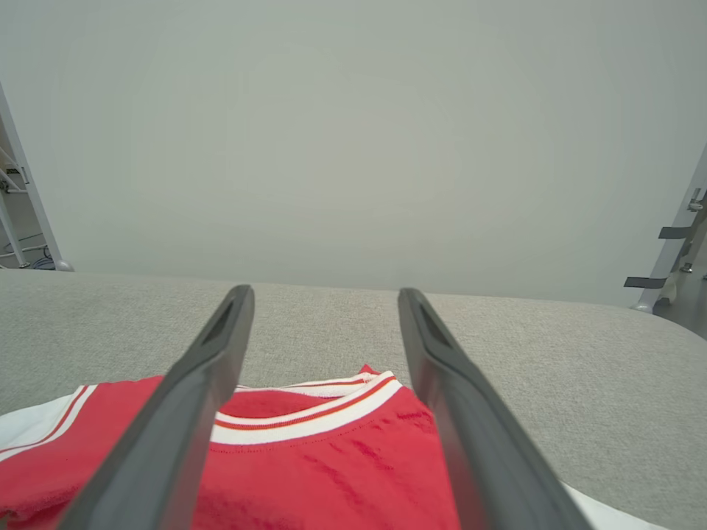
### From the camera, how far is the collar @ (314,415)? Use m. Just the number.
0.221

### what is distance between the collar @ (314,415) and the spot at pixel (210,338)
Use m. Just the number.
0.157

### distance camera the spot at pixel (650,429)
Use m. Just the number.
0.278

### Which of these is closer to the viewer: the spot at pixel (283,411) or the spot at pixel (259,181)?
spot at pixel (283,411)

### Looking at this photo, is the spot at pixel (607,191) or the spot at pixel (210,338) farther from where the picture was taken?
spot at pixel (607,191)

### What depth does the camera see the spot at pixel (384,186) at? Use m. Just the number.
0.612

